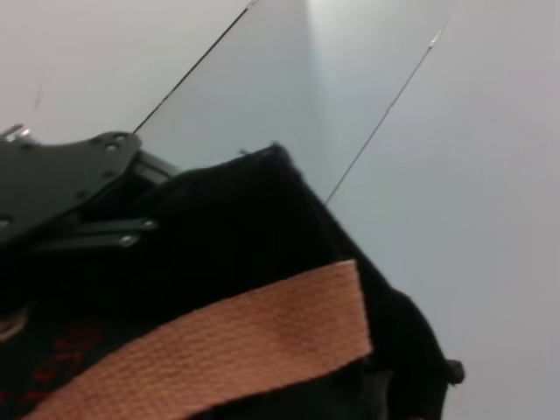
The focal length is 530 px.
Prompt: Next, the distance between point (377, 167) and point (506, 356). In cm, please. A rough figure will do.
Response: 31 cm

Prompt: What's the distance from my viewpoint to point (506, 356)? In cm, please. A rough figure will do.
Response: 56 cm

Prompt: Looking at this photo, what's the depth of point (377, 167)? In cm, please. A rough figure will do.
Response: 76 cm

Prompt: How much further from the camera does point (286, 27) appear to be than point (346, 190)? In cm, please. A rough figure will do.
Response: 26 cm

Prompt: Depth to point (447, 172), please. In cm, please. A rough figure will do.
Response: 72 cm

Prompt: How much distance separates the camera from point (479, 45)? In cm, please. A rough figure will do.
Response: 84 cm

Prompt: How far does point (198, 105) lie from the point of view of this shot? In cm, please. A rough figure will do.
Response: 95 cm

